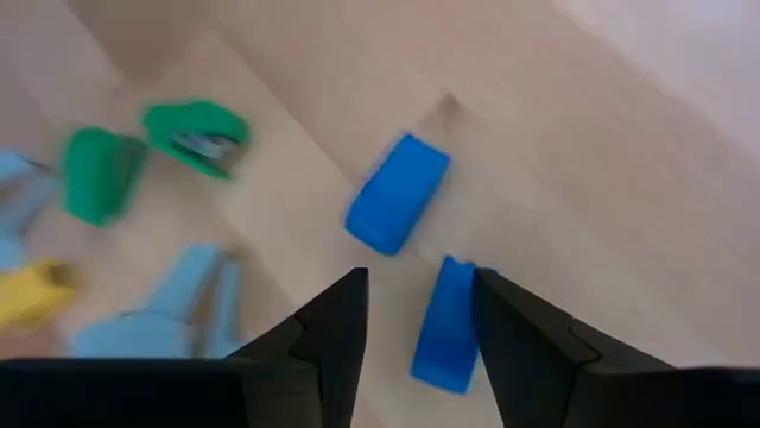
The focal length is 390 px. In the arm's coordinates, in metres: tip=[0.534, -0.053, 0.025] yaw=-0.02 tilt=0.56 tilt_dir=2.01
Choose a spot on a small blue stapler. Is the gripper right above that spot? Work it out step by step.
Small blue stapler: pixel (442, 327)
Going straight down, the gripper lands at: (432, 283)
Gap right in the picture ≈ 0.006 m
Gap up in the picture ≈ -0.013 m
Picture right, in the arm's axes = (cos(yaw), sin(yaw)) = (cos(-0.02), sin(-0.02)) = (1.000, -0.020)
Picture up, in the arm's axes = (-sin(yaw), cos(yaw)) = (0.020, 1.000)
Move = gap right × picture right + gap up × picture up = 0.006 × (1.000, -0.020) + (-0.013) × (0.020, 1.000) = (0.006, -0.013) m
Goal = tip + move = (0.534, -0.053) + (0.006, -0.013) = (0.540, -0.066) m
Length of the move = √(0.006² + (-0.013)²) = 0.014 m
Lined up (within 0.02 m)? 0.014 < 0.02, so yes
